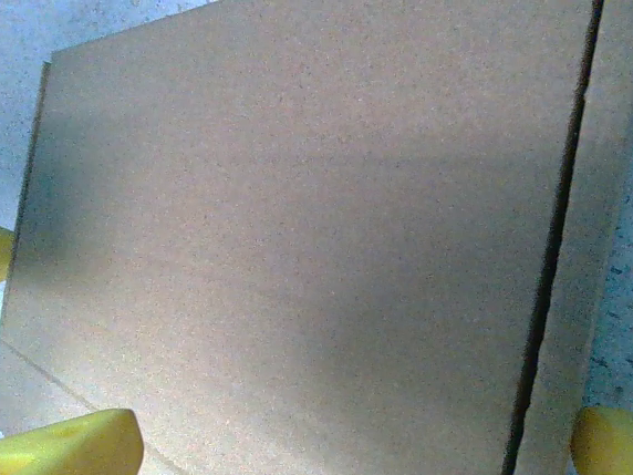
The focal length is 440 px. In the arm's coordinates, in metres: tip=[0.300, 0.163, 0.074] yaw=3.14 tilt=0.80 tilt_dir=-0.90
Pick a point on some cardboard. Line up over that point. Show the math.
Cardboard: pixel (298, 209)
Where the gripper would land: (442, 399)
Error right in the picture ≈ -0.058 m
Error up in the picture ≈ 0.071 m
Picture right, in the arm's axes = (cos(yaw), sin(yaw)) = (cos(3.14), sin(3.14)) = (-1.000, 0.002)
Picture up, in the arm's axes = (-sin(yaw), cos(yaw)) = (-0.002, -1.000)
Move = error right × picture right + error up × picture up = -0.058 × (-1.000, 0.002) + 0.071 × (-0.002, -1.000) = (0.058, -0.071) m
New position = tip + move = (0.300, 0.163) + (0.058, -0.071) = (0.358, 0.092) m
Length of the move = √(0.058² + (-0.071)²) = 0.092 m
Already lined up (within 0.02 m)? 0.092 ≥ 0.02, so no
